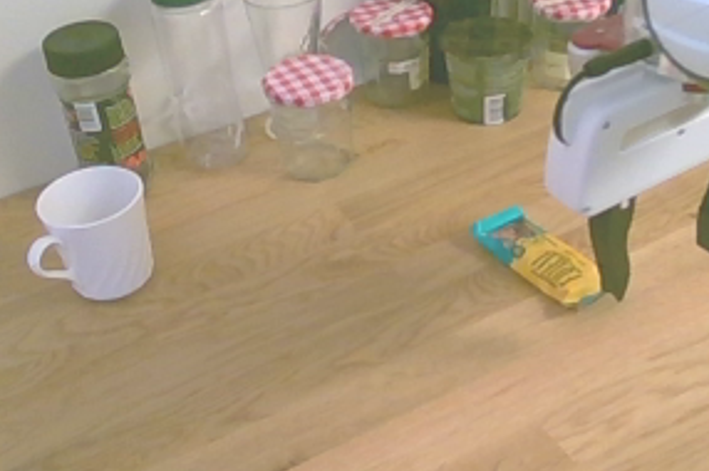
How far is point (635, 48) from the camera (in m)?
0.55
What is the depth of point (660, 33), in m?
0.43
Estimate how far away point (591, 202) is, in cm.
56.8
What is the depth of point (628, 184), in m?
0.58
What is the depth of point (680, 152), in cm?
59.0
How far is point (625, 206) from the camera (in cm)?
60.2
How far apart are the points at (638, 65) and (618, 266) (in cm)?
14.6
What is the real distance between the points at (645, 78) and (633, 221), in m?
0.10
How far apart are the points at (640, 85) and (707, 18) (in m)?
0.15
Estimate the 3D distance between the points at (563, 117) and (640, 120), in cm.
4.8
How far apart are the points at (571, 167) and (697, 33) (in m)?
0.16
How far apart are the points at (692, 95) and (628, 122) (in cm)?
4.5
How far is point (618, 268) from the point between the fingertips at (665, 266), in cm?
6.1
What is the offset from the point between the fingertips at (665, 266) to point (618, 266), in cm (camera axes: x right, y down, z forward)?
-4.4, -0.2, -4.4
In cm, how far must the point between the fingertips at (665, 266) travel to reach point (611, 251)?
6.8
